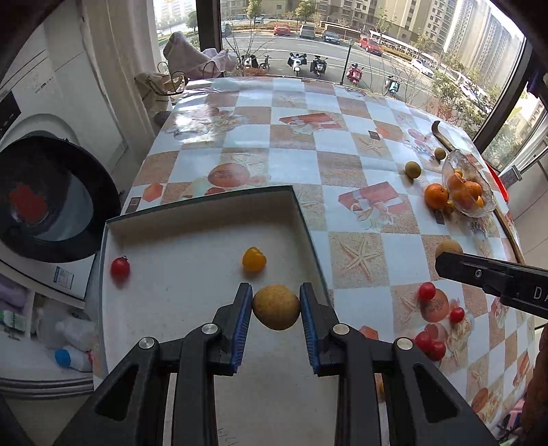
Measured across, the brownish-green fruit located at (276, 307) comes to 3 cm.
In this image, the depth of the red cherry tomato located at (427, 290) is roughly 18 cm.
Of the brownish-green fruit located at (276, 307) and the tray, the one sitting further away is the tray.
Measured point to point, the tray located at (183, 249) and the brownish-green fruit located at (276, 307) are 14 cm apart.
